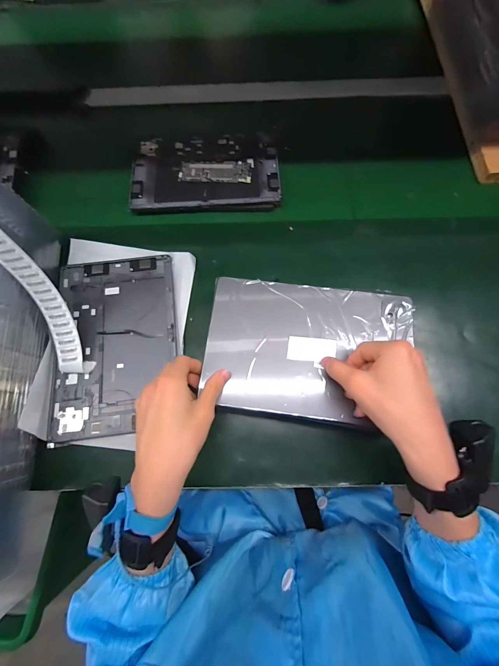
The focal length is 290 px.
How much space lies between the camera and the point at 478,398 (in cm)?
39.7

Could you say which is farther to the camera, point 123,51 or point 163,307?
point 123,51

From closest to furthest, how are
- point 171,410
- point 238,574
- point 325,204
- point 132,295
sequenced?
point 171,410 → point 238,574 → point 132,295 → point 325,204

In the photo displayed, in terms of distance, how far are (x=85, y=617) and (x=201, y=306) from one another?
353mm

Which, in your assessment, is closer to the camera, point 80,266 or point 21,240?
point 21,240

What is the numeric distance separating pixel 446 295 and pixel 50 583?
0.756m

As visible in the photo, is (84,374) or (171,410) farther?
(84,374)

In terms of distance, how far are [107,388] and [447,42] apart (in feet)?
2.868

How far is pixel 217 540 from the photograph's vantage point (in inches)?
16.69

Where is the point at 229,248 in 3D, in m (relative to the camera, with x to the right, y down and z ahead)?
(-0.033, -0.136, 0.466)

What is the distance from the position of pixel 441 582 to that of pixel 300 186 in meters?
0.537

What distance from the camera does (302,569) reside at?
295mm

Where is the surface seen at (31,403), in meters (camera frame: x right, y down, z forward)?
(-0.265, 0.086, 0.352)

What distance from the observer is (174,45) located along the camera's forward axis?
1029mm

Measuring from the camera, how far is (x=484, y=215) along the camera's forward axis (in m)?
0.438

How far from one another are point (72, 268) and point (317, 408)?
0.407m

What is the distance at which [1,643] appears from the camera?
41.1 centimetres

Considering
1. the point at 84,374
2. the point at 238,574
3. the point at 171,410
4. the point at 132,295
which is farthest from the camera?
the point at 132,295

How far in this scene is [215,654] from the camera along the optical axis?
250 mm

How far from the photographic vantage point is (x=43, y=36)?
776mm

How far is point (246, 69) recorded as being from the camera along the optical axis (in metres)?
1.104

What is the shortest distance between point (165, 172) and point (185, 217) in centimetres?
10.2

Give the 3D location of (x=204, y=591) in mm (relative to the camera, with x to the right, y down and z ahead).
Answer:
(-47, 265, 298)
